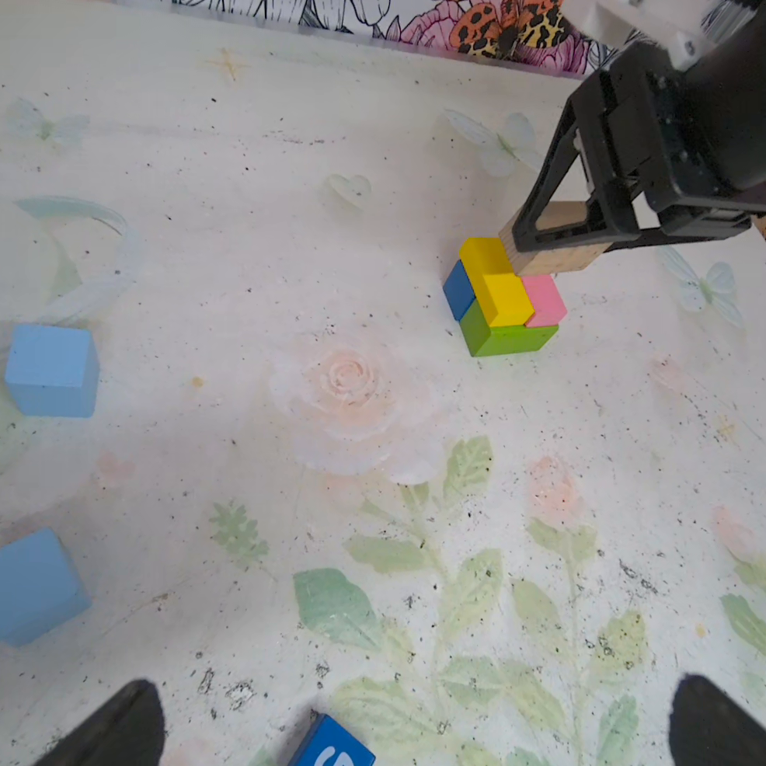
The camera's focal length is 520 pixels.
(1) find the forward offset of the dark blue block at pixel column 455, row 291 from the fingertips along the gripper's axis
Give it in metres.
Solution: 0.313
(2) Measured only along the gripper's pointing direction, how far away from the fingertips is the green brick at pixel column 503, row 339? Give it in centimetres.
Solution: 28.6
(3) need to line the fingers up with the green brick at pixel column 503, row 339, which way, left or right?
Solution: right
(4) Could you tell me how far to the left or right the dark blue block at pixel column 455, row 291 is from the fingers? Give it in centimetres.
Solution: 3.0 right
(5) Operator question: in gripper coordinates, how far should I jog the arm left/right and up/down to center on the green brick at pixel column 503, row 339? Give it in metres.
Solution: 0.062 right; 0.033 down
